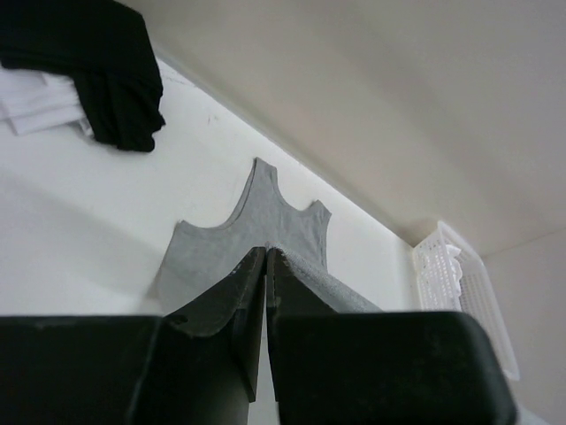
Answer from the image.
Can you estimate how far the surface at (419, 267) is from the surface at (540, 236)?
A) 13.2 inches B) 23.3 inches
A
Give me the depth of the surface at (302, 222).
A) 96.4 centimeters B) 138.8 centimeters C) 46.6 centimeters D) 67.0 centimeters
D
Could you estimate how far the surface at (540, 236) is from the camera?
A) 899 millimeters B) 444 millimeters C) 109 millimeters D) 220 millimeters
A
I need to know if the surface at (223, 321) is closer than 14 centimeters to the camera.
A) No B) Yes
B
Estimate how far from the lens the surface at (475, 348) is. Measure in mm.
31 millimeters
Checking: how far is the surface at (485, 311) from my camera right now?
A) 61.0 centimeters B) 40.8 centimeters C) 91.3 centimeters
C
